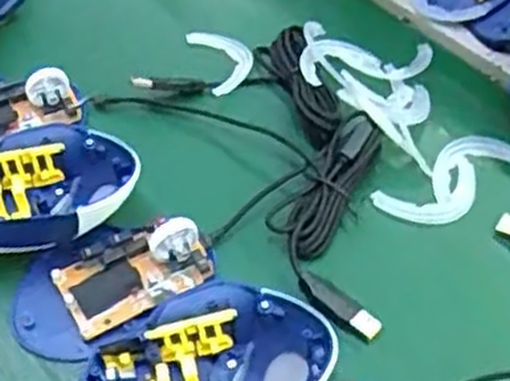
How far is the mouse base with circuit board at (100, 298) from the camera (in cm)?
44.1
